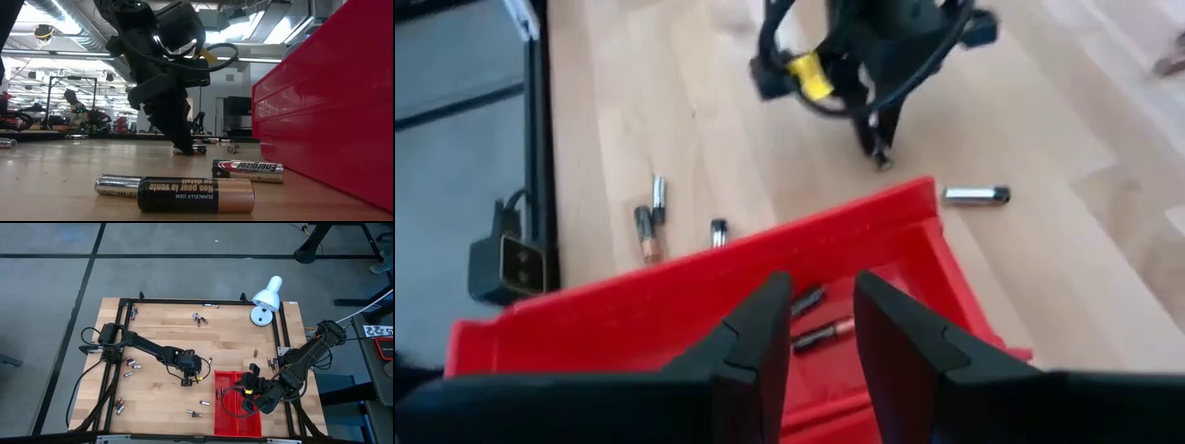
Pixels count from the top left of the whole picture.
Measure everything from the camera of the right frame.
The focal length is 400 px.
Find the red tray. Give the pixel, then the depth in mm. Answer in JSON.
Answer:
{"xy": [890, 235], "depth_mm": 266}

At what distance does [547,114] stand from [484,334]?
28.1 centimetres

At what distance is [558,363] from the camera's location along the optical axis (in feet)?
0.900

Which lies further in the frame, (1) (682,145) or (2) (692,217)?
(1) (682,145)

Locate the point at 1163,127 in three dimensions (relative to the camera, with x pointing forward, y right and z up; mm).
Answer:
(337, 318, 78)

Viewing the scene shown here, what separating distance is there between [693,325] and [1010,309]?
233mm

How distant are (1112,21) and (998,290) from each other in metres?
0.314

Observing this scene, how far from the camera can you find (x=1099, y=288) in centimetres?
28.8

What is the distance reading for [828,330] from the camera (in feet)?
0.923

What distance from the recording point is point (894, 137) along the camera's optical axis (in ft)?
1.188

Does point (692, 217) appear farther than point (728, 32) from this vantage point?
No

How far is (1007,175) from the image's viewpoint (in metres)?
0.334

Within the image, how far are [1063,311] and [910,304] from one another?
268 millimetres

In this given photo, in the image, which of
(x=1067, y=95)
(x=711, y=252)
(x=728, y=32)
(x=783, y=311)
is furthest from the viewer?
(x=728, y=32)

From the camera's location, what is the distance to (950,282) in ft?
0.823

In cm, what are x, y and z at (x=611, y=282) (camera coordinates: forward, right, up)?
(21.9, -9.7, -3.5)

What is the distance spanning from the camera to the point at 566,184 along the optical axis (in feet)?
1.248

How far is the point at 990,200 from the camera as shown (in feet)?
1.040
